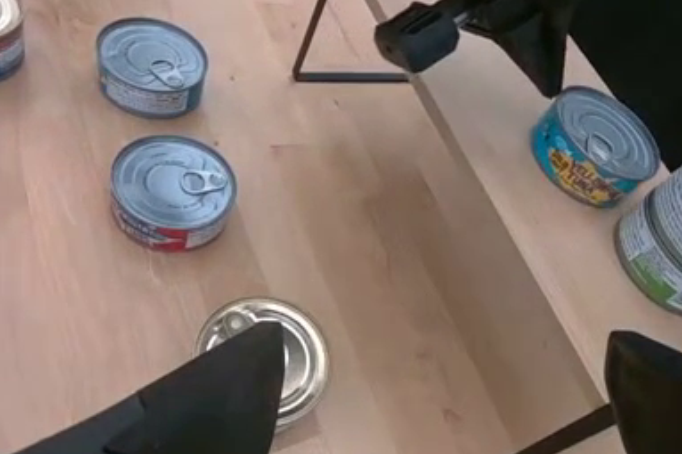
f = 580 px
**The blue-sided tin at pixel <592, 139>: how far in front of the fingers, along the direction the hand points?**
approximately 28.6 cm

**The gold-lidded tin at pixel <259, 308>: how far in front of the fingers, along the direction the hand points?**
approximately 23.9 cm

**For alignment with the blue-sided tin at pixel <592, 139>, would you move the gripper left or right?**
right

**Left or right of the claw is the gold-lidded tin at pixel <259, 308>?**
left

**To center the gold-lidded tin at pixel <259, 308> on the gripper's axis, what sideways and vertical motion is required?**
left by 10.1 cm; down by 11.2 cm

